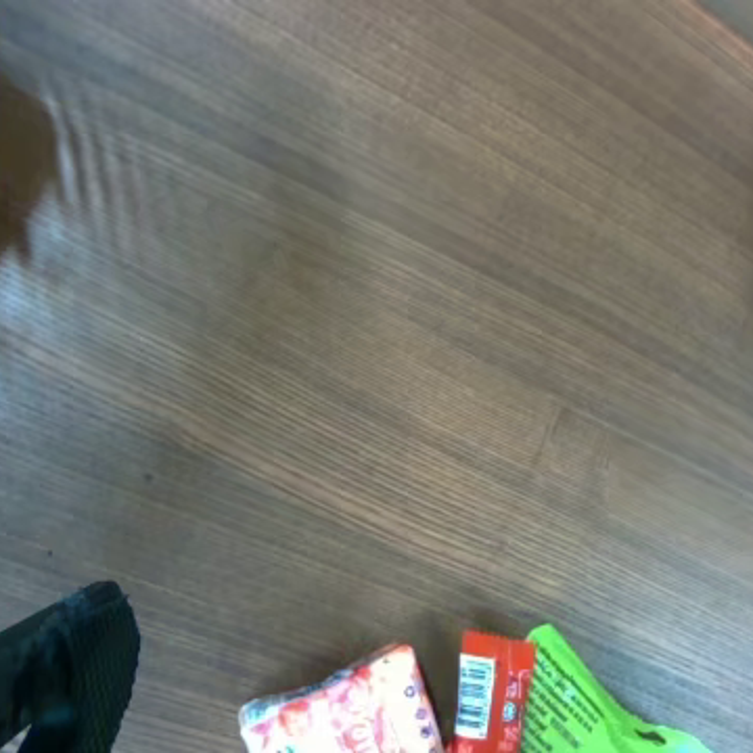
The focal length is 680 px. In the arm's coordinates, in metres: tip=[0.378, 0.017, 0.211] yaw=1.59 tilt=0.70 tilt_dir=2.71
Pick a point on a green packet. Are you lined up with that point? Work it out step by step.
Green packet: pixel (580, 722)
Where the gripper would land if lowered straight down: (302, 530)
Error right in the picture ~ 0.127 m
Error up in the picture ~ -0.088 m
Picture right, in the arm's axes = (cos(yaw), sin(yaw)) = (cos(1.59), sin(1.59)) = (-0.019, 1.000)
Picture up, in the arm's axes = (-sin(yaw), cos(yaw)) = (-1.000, -0.019)
Move = error right * picture right + error up * picture up = 0.127 * (-0.019, 1.000) + (-0.088) * (-1.000, -0.019) = (0.086, 0.129) m
Goal = tip + move = (0.378, 0.017) + (0.086, 0.129) = (0.464, 0.146) m
Distance to move = sqrt(0.086**2 + 0.129**2) = 0.155 m
Lined up (within 0.02 m)? 0.155 >= 0.02, so no
